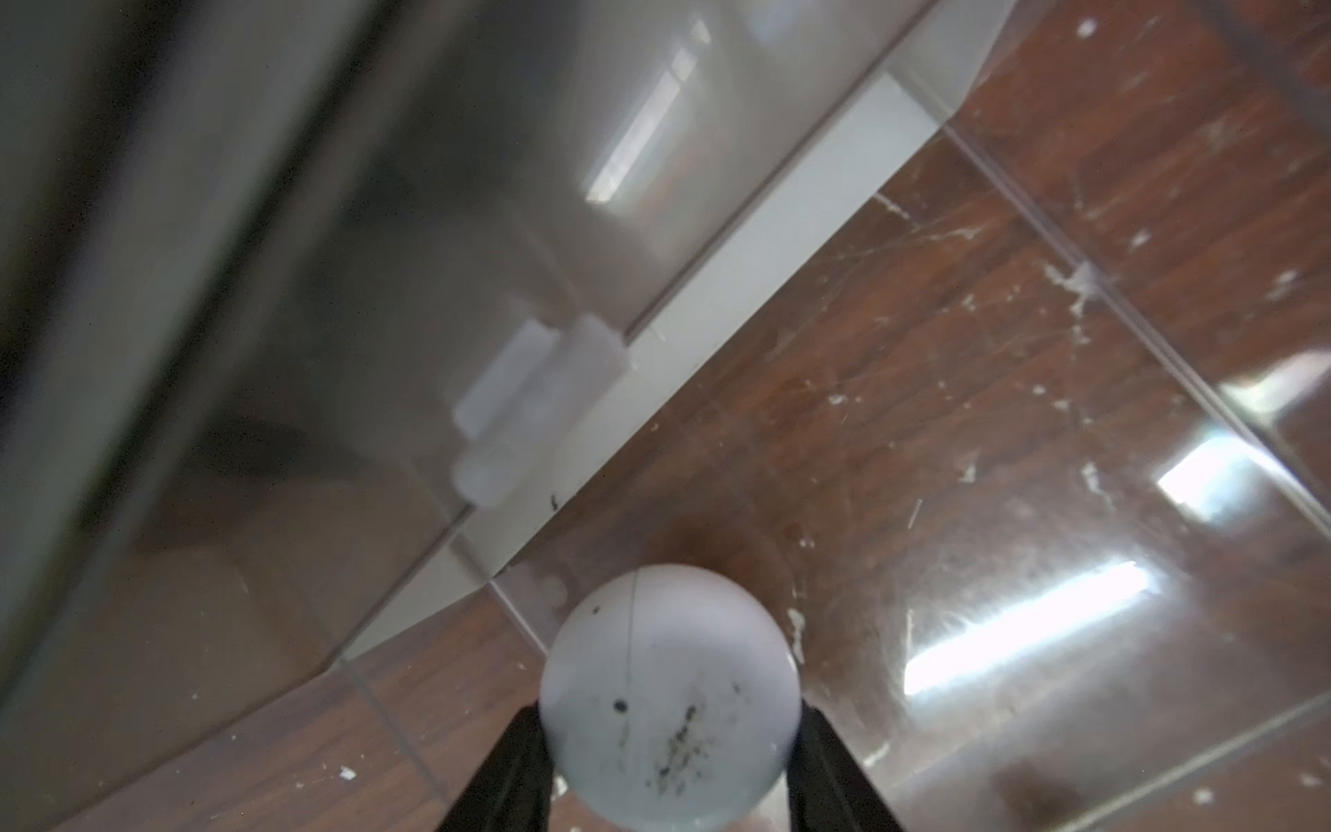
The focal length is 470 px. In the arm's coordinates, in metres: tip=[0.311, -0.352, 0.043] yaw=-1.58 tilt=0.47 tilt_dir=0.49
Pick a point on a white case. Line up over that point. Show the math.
White case: at (670, 695)
Spot straight below the gripper: (665, 710)
Gap right in the picture: about 0.004 m
Gap up in the picture: about 0.012 m
Picture right, in the arm's axes = (cos(yaw), sin(yaw)) = (cos(-1.58), sin(-1.58)) = (-0.009, -1.000)
Picture up, in the arm's axes = (-sin(yaw), cos(yaw)) = (1.000, -0.009)
Move = gap right * picture right + gap up * picture up = 0.004 * (-0.009, -1.000) + 0.012 * (1.000, -0.009) = (0.012, -0.004) m
New position = tip + move = (0.311, -0.352) + (0.012, -0.004) = (0.323, -0.356) m
Length of the move = sqrt(0.012^2 + (-0.004)^2) = 0.013 m
Lined up already (within 0.02 m)? 0.013 < 0.02, so yes
